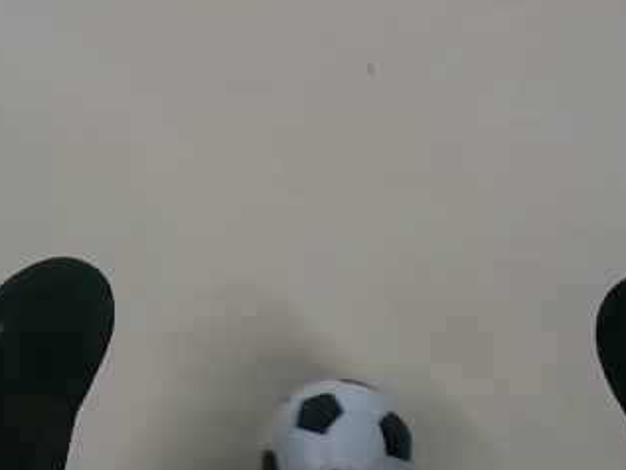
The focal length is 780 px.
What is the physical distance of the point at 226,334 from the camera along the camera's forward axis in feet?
0.442

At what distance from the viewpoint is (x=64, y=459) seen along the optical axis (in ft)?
0.289

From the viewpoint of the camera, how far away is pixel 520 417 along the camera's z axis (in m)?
0.126

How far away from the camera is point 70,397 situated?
0.091 m

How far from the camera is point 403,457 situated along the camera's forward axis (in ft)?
0.365

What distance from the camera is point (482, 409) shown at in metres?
0.128

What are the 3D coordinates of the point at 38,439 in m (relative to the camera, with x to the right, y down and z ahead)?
(-0.028, 0.021, 0.079)

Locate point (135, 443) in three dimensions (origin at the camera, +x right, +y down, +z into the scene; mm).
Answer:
(-27, 31, 116)

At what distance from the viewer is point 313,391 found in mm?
117

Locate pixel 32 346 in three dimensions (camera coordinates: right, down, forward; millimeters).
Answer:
(-30, 12, 81)

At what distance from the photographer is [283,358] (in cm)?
13.2

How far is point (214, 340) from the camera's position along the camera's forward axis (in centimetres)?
13.3
